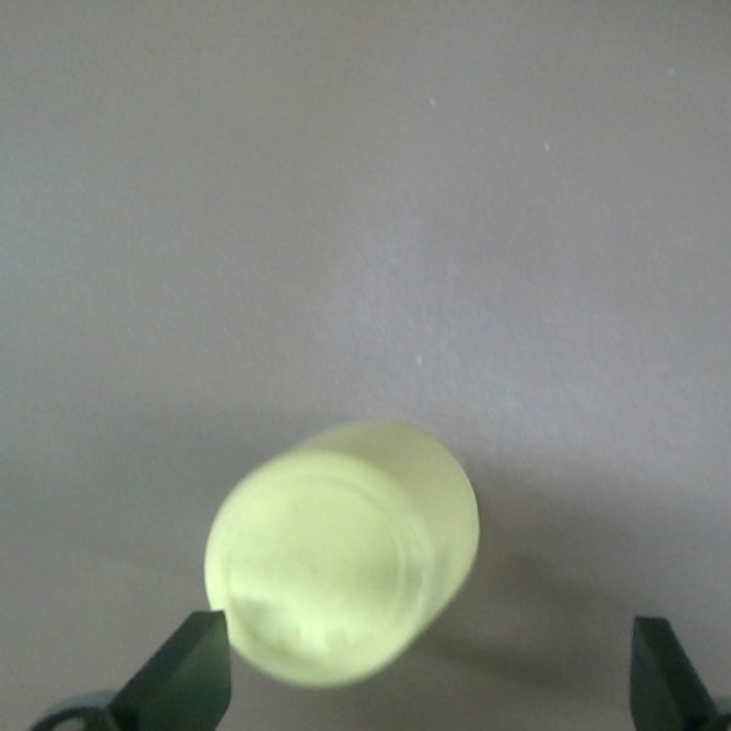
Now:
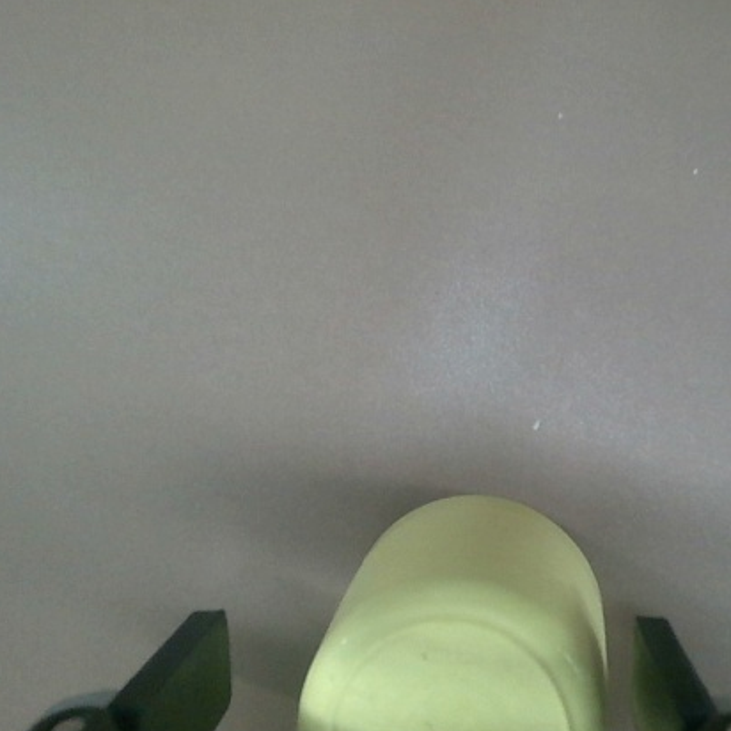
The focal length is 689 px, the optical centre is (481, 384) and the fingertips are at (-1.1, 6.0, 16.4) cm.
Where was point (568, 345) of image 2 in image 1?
[444, 292]
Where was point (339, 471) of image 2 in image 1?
[257, 405]
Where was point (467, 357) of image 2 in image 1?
[360, 305]
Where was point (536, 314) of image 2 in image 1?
[416, 268]
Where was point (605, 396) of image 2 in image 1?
[476, 334]
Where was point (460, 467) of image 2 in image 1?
[358, 398]
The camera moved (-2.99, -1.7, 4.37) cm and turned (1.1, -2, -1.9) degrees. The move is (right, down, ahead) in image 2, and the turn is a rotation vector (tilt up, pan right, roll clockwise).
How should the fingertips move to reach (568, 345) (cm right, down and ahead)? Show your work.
In image 1: (444, 292)
Lens distortion: small
With the camera's turn undone = (444, 292) rotated by (-1.1, 2, 1.9) degrees = (471, 305)
Parallax in x = 471 − 568 = -97 px
Pixels from centre = 471 − 481 = -10 px
Depth = (focal length × move right − pixels from centre × move ahead) ÷ parallax = (689 × (-2.99) − (-10) × 4.37) ÷ (-97) = (-2060.11 − (-43.7)) ÷ (-97) = -2016.41 ÷ (-97) = 20.8 cm
Right of the camera = (x − centre x) × depth ÷ focal length = (568 − 481) × 20.8 ÷ 689 = 2.6 cm
Down from the camera = (y − centre y) × depth ÷ focal length = (345 − 384) × 20.8 ÷ 689 = -1.2 cm
Offset = (right, down, depth) − fingertips = (2.6, -1.2, 20.8) − (-1.1, 6.0, 16.4) = (3.7, -7.2, 4.4) cm
Would closing now pinch that exact spot? no
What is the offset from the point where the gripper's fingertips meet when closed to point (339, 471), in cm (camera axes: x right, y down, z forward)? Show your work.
In image 1: (257, 405)
Lens distortion: small
With the camera's turn undone = (257, 405) rotated by (-1.1, 2, 1.9) degrees = (282, 411)
Parallax in y = 411 − 471 = -60 px
Pixels from centre = 411 − 384 = 27 px
Depth = (focal length × move down − pixels from centre × move ahead) ÷ parallax = (689 × (-1.7) − 27 × 4.37) ÷ (-60) = (-1171.3 − 117.99) ÷ (-60) = -1289.29 ÷ (-60) = 21.5 cm
Right of the camera = (x − centre x) × depth ÷ focal length = (339 − 481) × 21.5 ÷ 689 = -4.4 cm
Down from the camera = (y − centre y) × depth ÷ focal length = (471 − 384) × 21.5 ÷ 689 = 2.7 cm
Offset = (right, down, depth) − fingertips = (-4.4, 2.7, 21.5) − (-1.1, 6.0, 16.4) = (-3.3, -3.3, 5.1) cm
Would closing now pinch that exact spot? no
